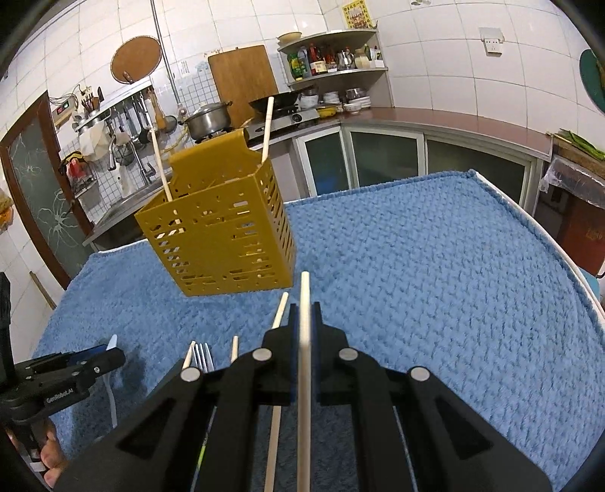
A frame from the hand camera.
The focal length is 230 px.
Distance (the single chopstick at (x=304, y=303), the gold slotted utensil holder at (x=223, y=242)) = 130 millimeters
farther one between the gold slotted utensil holder at (x=223, y=242) and the point at (x=179, y=387) = the gold slotted utensil holder at (x=223, y=242)
dist the pot at (x=208, y=117) to the point at (x=231, y=359) = 1205 millimeters
the single chopstick at (x=304, y=303)/the pot at (x=208, y=117) farther from lens = the pot
deeper of the point at (x=286, y=142) and the point at (x=231, y=359) = the point at (x=286, y=142)
